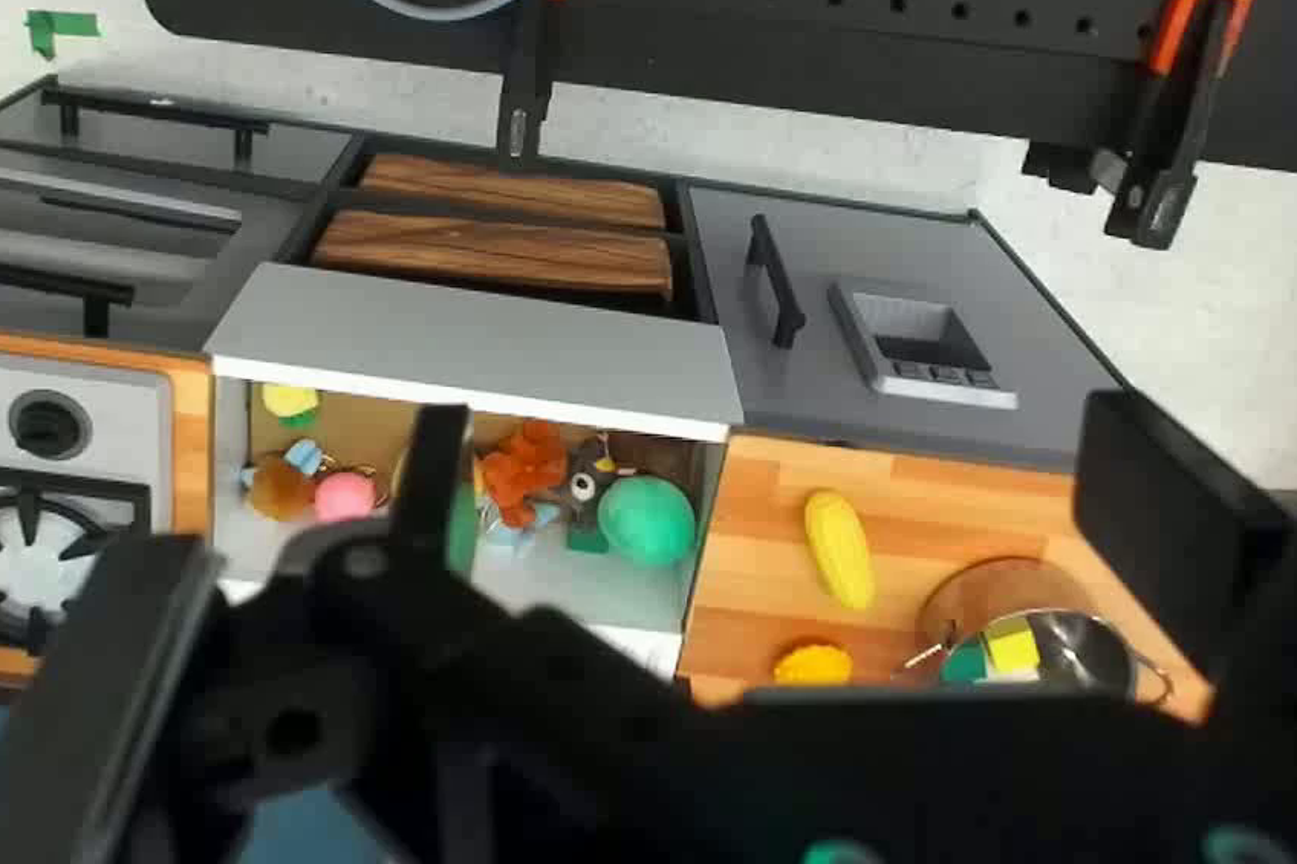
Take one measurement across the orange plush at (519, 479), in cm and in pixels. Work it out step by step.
True size ≈ 6.9 cm
Edges: (494, 502), (562, 440)
Size in pixels = sqrt((562 - 494)^2 + (502 - 440)^2) = 92 px
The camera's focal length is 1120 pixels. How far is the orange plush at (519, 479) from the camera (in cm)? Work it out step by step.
Depth = focal length * true size / size in pixels = 1120 * 6.9 / 92 = 84.0 cm
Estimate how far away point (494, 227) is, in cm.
101.2
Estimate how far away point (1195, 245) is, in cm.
130.2
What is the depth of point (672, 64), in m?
0.49
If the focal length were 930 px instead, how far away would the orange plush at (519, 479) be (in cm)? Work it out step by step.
Depth = focal length * true size / size in pixels = 930 * 6.9 / 92 = 69.8 cm
